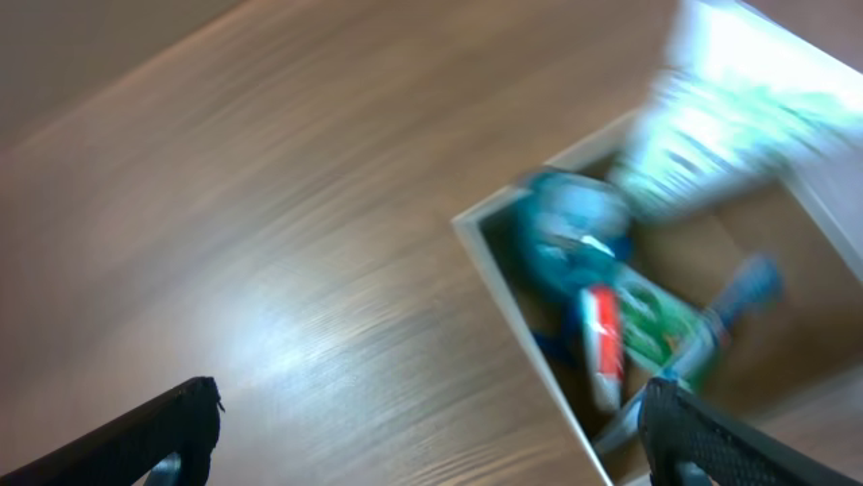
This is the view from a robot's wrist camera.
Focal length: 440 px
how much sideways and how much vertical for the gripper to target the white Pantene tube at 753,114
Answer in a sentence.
Shift it 138 mm right and 41 mm up.
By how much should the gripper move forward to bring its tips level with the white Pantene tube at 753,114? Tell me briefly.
Estimated 121 mm.
